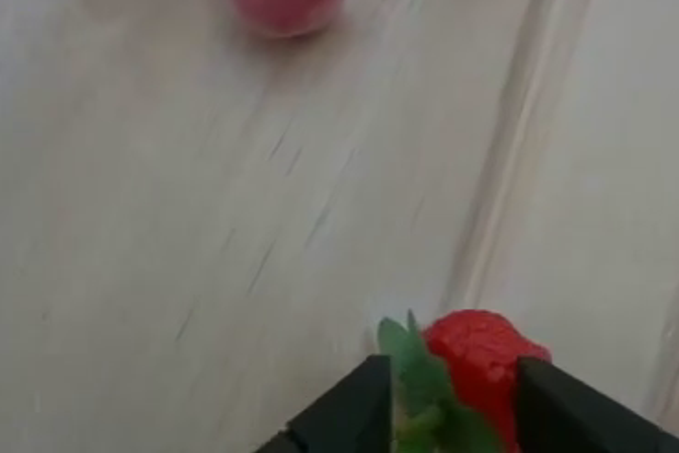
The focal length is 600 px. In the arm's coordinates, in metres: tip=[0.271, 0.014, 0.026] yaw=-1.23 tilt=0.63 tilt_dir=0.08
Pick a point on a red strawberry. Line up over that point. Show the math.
Red strawberry: at (475, 337)
Where the gripper would land: (448, 384)
Error right in the picture ≈ 0.007 m
Error up in the picture ≈ 0.009 m
Picture right, in the arm's axes = (cos(yaw), sin(yaw)) = (cos(-1.23), sin(-1.23)) = (0.334, -0.942)
Picture up, in the arm's axes = (-sin(yaw), cos(yaw)) = (0.942, 0.334)
Move = error right × picture right + error up × picture up = 0.007 × (0.334, -0.942) + 0.009 × (0.942, 0.334) = (0.011, -0.004) m
Target = tip + move = (0.271, 0.014) + (0.011, -0.004) = (0.282, 0.010) m
Distance to move = √(0.011² + (-0.004)²) = 0.012 m
Lined up to begin with (within 0.02 m)? 0.012 < 0.02, so yes
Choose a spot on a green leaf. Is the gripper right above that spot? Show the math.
Green leaf: at (414, 448)
Where the gripper would land: (448, 384)
Error right in the picture ≈ -0.005 m
Error up in the picture ≈ -0.012 m
Picture right, in the arm's axes = (cos(yaw), sin(yaw)) = (cos(-1.23), sin(-1.23)) = (0.334, -0.942)
Picture up, in the arm's axes = (-sin(yaw), cos(yaw)) = (0.942, 0.334)
Move = error right × picture right + error up × picture up = -0.005 × (0.334, -0.942) + (-0.012) × (0.942, 0.334) = (-0.013, 0.001) m
Target = tip + move = (0.271, 0.014) + (-0.013, 0.001) = (0.258, 0.015) m
Distance to move = √((-0.013)² + 0.001²) = 0.013 m
Lined up (within 0.02 m)? 0.013 < 0.02, so yes
